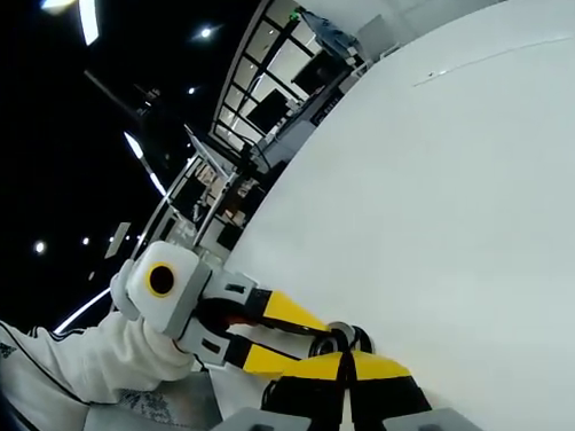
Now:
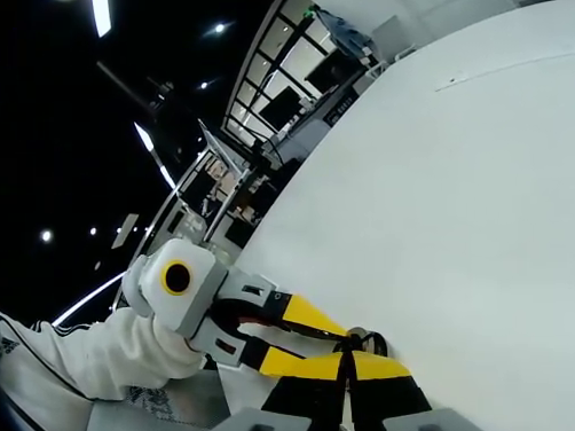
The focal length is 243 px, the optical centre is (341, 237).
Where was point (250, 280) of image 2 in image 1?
[233, 278]
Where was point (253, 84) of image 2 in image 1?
[241, 88]
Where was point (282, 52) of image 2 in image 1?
[268, 55]
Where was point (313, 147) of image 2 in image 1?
[299, 147]
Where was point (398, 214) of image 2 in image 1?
[373, 208]
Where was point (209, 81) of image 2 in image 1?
[196, 87]
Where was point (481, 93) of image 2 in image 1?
[458, 85]
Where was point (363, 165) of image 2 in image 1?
[343, 162]
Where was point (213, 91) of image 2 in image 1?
[200, 96]
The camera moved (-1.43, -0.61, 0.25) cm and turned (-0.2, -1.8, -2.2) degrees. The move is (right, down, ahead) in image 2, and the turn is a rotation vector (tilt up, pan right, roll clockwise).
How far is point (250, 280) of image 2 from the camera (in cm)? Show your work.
In image 1: (233, 278)
Lens distortion: too large to triangulate
Depth ~ 19.0 cm
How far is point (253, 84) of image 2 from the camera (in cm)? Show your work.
In image 1: (241, 88)
Lens distortion: too large to triangulate
Depth ~ 393.8 cm
